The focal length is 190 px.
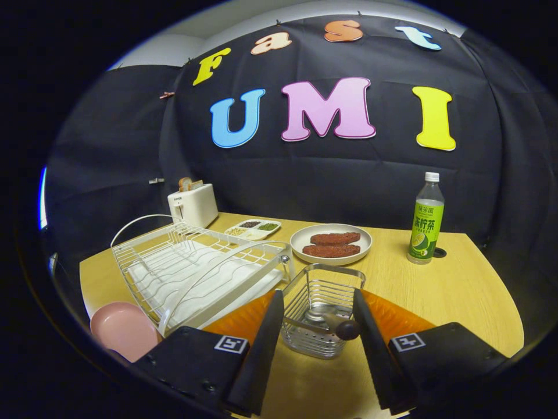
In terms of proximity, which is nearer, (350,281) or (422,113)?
(350,281)

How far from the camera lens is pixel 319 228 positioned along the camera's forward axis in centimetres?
53.2

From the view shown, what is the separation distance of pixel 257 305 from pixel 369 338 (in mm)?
78

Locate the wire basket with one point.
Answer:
(321, 308)

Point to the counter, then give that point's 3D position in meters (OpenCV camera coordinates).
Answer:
(455, 285), at (0.304, 0.158, 0.201)

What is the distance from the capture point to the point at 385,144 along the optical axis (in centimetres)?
53.5

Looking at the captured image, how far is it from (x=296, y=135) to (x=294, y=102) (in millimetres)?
163

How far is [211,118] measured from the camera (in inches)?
32.46

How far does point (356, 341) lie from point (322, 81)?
85.5cm

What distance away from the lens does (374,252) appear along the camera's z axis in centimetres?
39.1

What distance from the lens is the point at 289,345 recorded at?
171 millimetres

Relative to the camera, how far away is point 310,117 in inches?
24.50

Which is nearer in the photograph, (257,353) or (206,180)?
(257,353)

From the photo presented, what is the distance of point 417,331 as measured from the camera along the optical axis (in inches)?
2.25

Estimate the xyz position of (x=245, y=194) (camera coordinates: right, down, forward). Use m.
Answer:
(-0.152, -0.076, 0.844)

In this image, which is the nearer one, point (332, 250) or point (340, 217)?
point (332, 250)

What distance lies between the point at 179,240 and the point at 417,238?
2.173 feet

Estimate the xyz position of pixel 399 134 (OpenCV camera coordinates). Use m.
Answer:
(0.389, -0.305, 0.503)

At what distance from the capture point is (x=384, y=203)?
1.926ft
